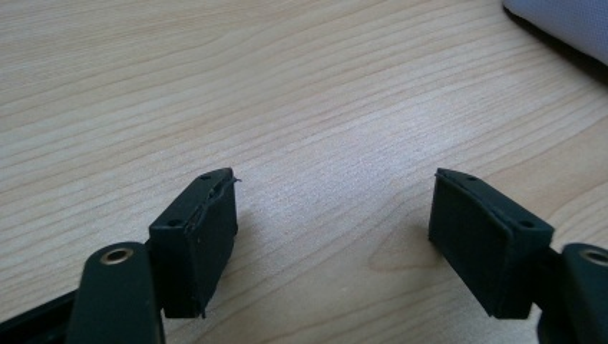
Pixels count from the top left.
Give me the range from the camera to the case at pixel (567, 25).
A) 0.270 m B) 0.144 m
B)
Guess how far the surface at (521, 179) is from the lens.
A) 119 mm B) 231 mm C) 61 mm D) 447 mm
A)
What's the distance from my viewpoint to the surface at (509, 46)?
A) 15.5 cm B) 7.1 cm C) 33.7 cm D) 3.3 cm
A)
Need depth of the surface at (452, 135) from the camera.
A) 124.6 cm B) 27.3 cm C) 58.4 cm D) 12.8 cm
D)
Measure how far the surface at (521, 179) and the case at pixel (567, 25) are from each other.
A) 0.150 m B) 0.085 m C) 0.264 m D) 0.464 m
B)
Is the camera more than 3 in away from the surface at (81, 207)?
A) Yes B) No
A)
